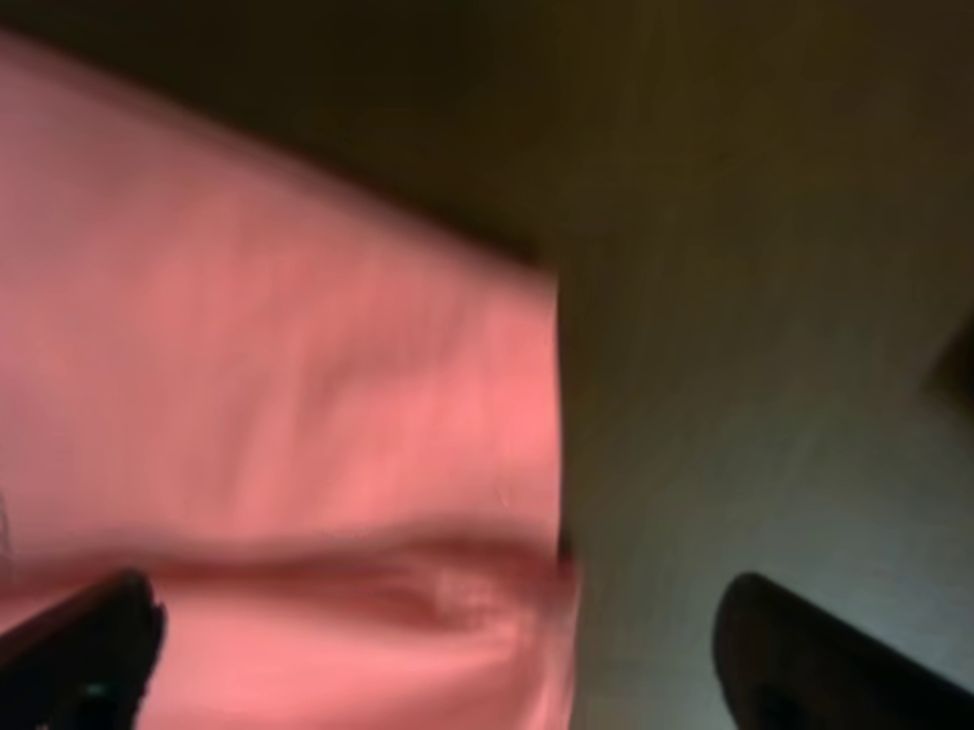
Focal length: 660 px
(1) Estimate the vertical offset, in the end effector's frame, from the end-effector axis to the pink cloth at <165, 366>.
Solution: You'd move 2.5 cm down.
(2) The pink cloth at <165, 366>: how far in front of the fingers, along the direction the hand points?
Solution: Approximately 13.5 cm.
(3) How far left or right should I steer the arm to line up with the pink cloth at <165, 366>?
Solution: My estimate is 9.5 cm to the left.
